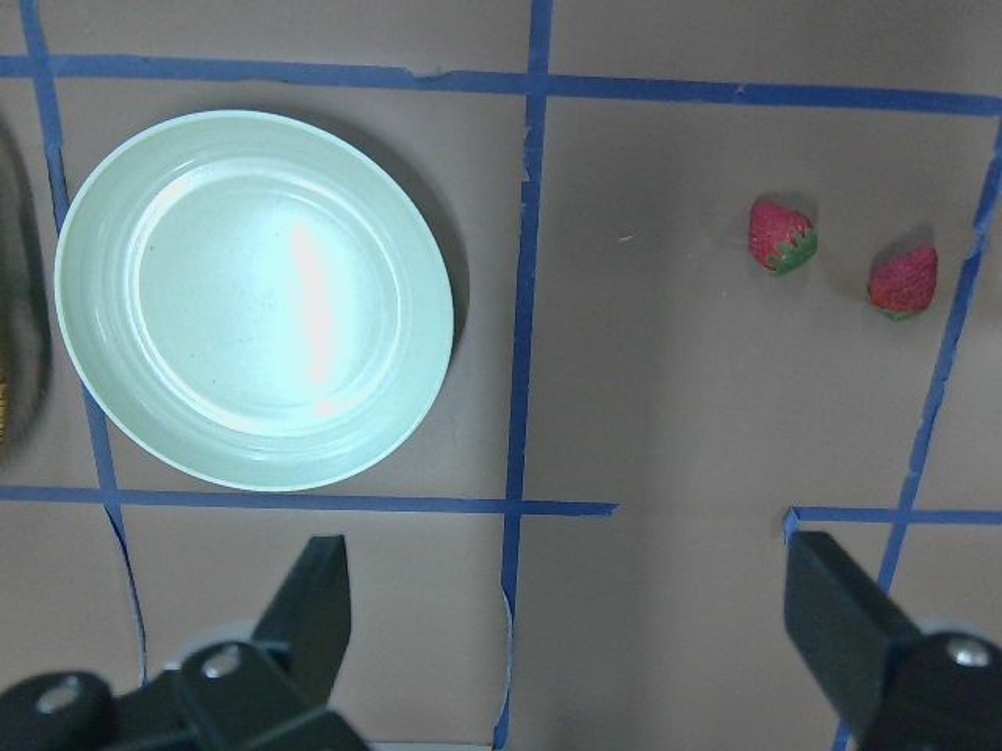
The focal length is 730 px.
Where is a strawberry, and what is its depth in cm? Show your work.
Pixel: (780, 233)
Edge pixels: (750, 228), (813, 253)
Span in the image = √((813 − 750)² + (253 − 228)²) = 68 px
Real span ≈ 3.2 cm
Depth = focal length × real span / span in the image = 730 × 3.2 / 68 = 34.4 cm
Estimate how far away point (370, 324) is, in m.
0.39
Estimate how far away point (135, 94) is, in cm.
35.4
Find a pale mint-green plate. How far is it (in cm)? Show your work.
Pixel: (255, 301)
Edge pixels: (57, 301), (451, 301)
Span in the image = 451 − 57 = 394 px
Real span ≈ 19.7 cm
Depth = focal length × real span / span in the image = 730 × 19.7 / 394 = 36.5 cm
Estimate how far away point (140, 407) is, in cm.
39.3
